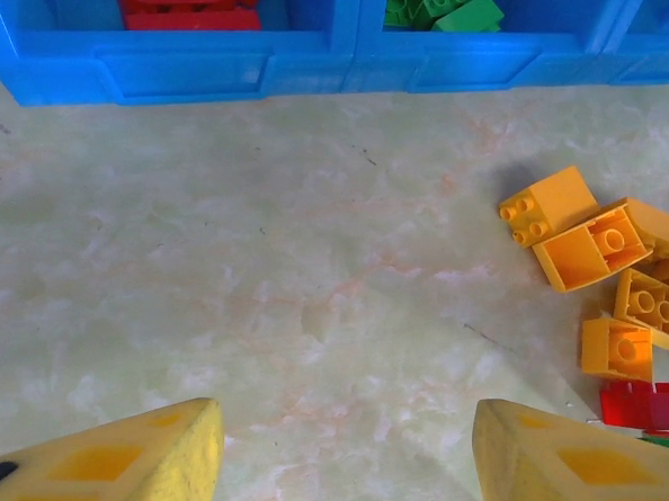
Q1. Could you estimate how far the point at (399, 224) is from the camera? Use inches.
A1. Its depth is about 10 in.

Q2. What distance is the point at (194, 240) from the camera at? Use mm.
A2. It's about 229 mm away.

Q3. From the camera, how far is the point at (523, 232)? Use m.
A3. About 0.26 m from the camera.

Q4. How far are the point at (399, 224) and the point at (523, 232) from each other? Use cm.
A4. Roughly 8 cm in a straight line.

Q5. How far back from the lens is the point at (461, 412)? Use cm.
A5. Estimated at 24 cm.

